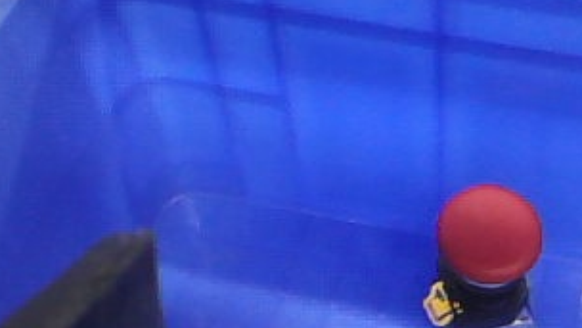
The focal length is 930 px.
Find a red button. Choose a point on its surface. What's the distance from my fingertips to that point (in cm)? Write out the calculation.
Where the fingertips would meet: at (420, 289), depth ~ 11.7 cm
Red button: at (491, 234), depth ~ 33.1 cm
Ahead = object depth - fingertip depth = 33.1 - 11.7 = 21.4 cm
Right of the fingertips ~ 2.6 cm
Down from the fingertips ~ 3.9 cm
Distance = sqrt(ahead**2 + right**2 + down**2) = sqrt(21.4**2 + 2.6**2 + 3.9**2) = 21.9 cm
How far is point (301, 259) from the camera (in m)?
0.41
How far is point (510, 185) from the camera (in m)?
0.38
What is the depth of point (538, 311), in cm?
39.0
